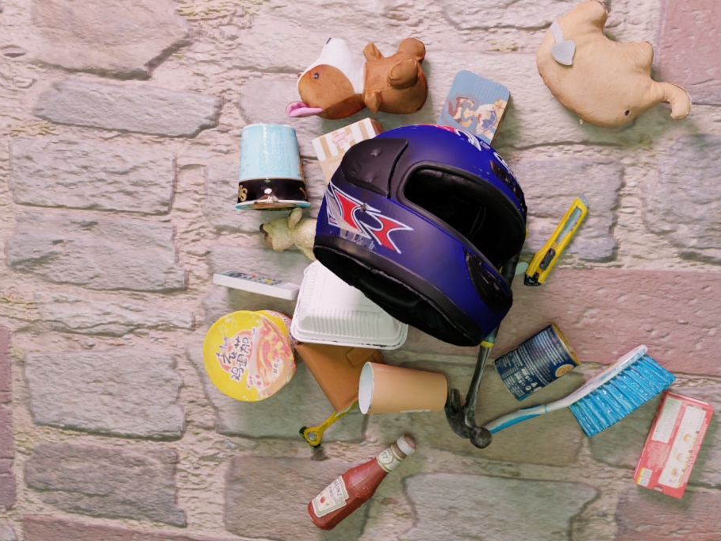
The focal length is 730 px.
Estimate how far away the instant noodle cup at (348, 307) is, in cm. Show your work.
Edge pixels: (304, 271), (405, 341)
Actual span parallel to the image plane ≈ 18.4 cm
Span in pixels = √((405 − 304)² + (341 − 271)²) = 123 px
Distance = focal length × actual span ÷ span in pixels = 730 × 18.4 ÷ 123 = 109.2 cm
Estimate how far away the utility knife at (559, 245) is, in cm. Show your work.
Edge pixels: (584, 198), (526, 285)
Actual span parallel to the image plane ≈ 15.6 cm
Span in pixels = √((584 − 526)² + (285 − 198)²) = 105 px
Distance = focal length × actual span ÷ span in pixels = 730 × 15.6 ÷ 105 = 108.5 cm
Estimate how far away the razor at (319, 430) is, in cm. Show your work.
Edge pixels: (311, 446), (357, 400)
Actual span parallel to the image plane ≈ 10.5 cm
Span in pixels = √((357 − 311)² + (446 − 400)²) = 65 px
Distance = focal length × actual span ÷ span in pixels = 730 × 10.5 ÷ 65 = 117.9 cm
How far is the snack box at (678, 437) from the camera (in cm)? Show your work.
Edge pixels: (690, 397), (656, 490)
Actual span parallel to the image plane ≈ 15.1 cm
Span in pixels = √((690 − 656)² + (490 − 397)²) = 99 px
Distance = focal length × actual span ÷ span in pixels = 730 × 15.1 ÷ 99 = 111.3 cm
